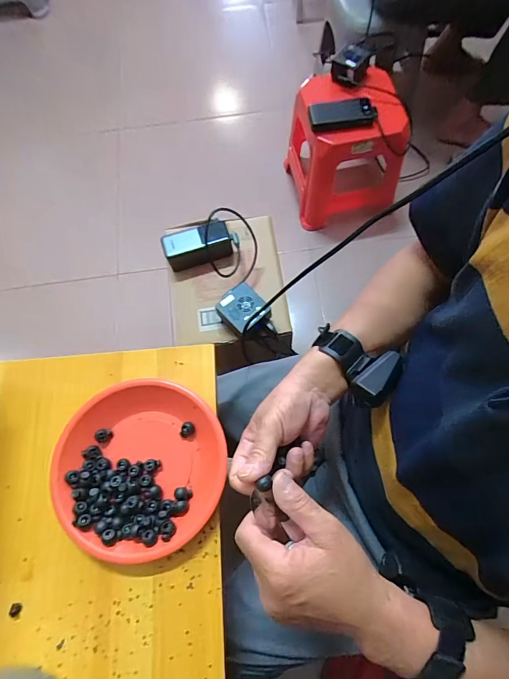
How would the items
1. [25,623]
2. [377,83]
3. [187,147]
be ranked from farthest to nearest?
[187,147], [377,83], [25,623]

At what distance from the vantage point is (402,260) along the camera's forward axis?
1.324 feet

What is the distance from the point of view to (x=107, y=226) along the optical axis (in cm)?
180.6

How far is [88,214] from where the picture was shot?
1718 millimetres

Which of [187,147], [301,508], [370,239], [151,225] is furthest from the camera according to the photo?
[151,225]

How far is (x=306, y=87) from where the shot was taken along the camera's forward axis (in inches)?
35.32

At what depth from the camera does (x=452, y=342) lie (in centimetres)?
29.3

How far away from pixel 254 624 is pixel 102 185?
5.565ft

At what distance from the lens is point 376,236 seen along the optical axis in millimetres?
1036

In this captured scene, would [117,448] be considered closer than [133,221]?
Yes

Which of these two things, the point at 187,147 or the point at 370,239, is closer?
the point at 370,239

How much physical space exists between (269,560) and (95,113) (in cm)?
199.5

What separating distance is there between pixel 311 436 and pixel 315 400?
3.8 centimetres

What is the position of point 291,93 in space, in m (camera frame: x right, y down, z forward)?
(0.191, -1.199, 1.821)

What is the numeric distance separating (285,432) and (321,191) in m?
0.82

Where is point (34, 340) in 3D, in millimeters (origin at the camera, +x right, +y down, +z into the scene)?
(-874, 12, 1469)

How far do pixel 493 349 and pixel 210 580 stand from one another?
1.193ft

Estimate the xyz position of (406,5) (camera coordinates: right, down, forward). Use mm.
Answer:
(334, -721, 804)

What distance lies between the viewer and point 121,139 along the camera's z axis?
1.39 metres

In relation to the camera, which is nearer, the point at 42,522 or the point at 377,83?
the point at 42,522

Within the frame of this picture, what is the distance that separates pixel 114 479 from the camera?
15.69 inches

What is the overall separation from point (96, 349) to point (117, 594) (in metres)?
1.35

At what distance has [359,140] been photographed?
2.826 ft
